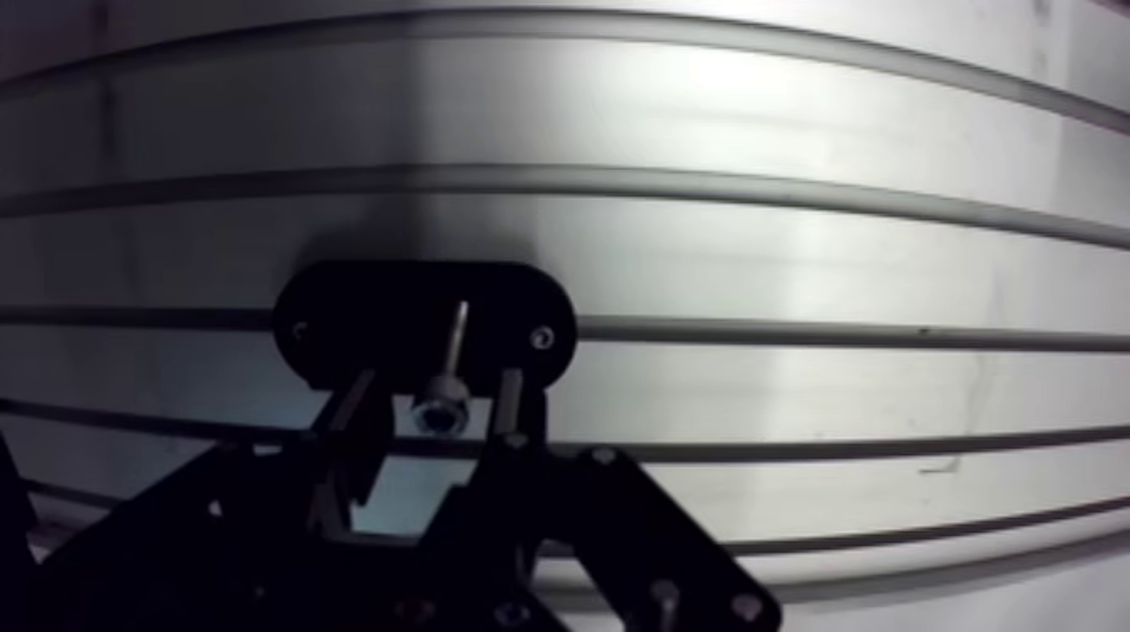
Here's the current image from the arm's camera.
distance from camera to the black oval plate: 21 centimeters
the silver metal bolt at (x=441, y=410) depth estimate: 17 centimeters
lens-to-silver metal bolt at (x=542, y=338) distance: 21 centimeters
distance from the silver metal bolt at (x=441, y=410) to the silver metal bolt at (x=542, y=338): 5 centimeters
